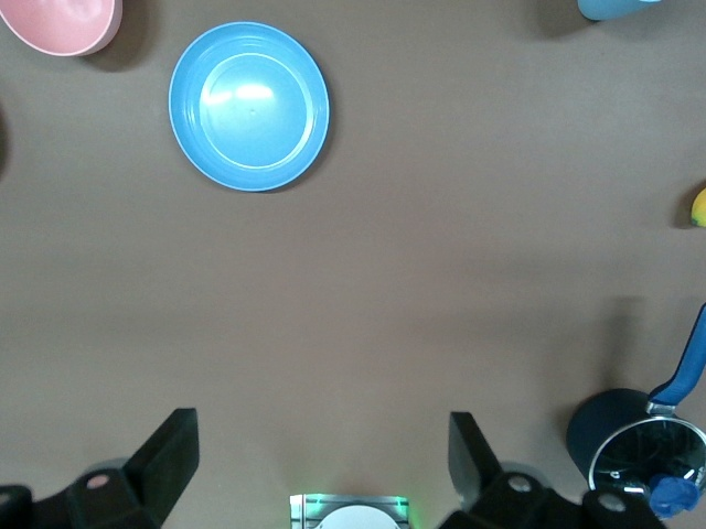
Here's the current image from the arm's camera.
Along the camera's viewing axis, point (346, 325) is 62.4 centimetres out.
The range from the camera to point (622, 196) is 57.4 centimetres.
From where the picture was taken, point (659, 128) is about 55.1 centimetres away.
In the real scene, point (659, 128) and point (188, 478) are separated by 65.9 centimetres, point to point.
